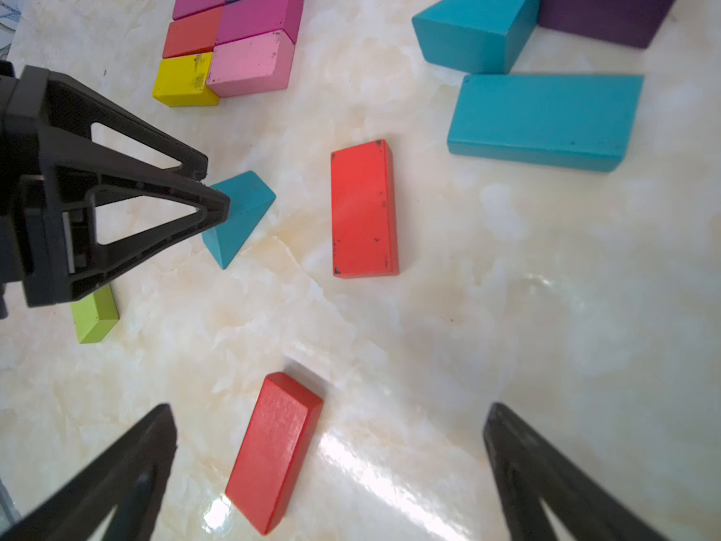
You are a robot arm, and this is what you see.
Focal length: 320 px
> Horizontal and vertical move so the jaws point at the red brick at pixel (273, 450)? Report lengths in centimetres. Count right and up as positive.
-2.7, -6.3
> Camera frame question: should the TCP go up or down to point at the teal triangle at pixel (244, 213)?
up
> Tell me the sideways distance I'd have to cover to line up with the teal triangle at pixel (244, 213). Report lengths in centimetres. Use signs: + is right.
-5.2
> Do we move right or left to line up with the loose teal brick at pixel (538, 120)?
right
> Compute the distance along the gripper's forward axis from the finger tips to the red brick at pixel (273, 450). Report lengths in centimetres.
3.3
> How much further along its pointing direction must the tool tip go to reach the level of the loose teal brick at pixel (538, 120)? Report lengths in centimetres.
6.9
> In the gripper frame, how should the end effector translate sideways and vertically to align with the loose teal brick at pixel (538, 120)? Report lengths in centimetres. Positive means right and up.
8.1, 7.3
